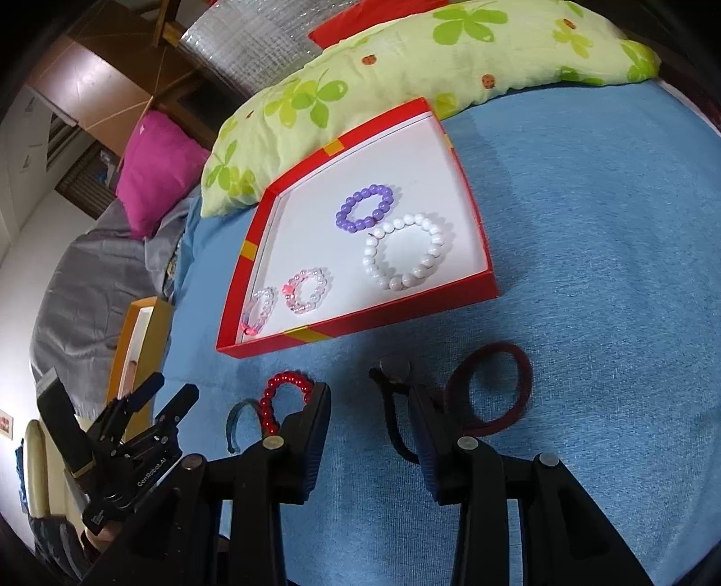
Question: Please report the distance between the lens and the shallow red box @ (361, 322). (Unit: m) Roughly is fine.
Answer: 0.19 m

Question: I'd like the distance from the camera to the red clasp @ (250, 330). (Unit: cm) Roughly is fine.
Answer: 28 cm

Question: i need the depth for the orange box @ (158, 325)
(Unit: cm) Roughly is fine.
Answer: 49 cm

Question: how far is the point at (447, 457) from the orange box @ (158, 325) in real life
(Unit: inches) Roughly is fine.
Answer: 25 in

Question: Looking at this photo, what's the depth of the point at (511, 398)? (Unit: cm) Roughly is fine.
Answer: 13 cm

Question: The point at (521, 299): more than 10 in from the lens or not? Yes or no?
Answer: no

